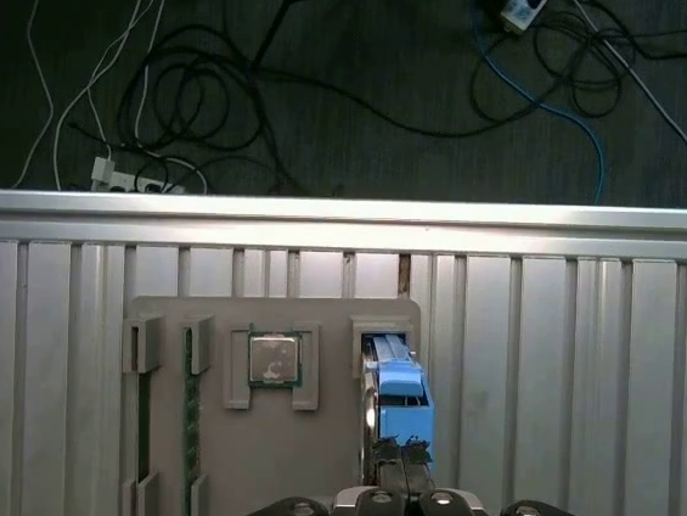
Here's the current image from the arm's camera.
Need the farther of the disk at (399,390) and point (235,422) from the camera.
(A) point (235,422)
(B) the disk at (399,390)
A
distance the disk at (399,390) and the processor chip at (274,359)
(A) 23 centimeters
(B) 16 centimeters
B
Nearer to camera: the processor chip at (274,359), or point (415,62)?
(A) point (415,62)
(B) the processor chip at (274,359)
B
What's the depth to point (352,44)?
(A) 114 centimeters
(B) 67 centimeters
A
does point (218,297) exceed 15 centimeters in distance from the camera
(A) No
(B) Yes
B
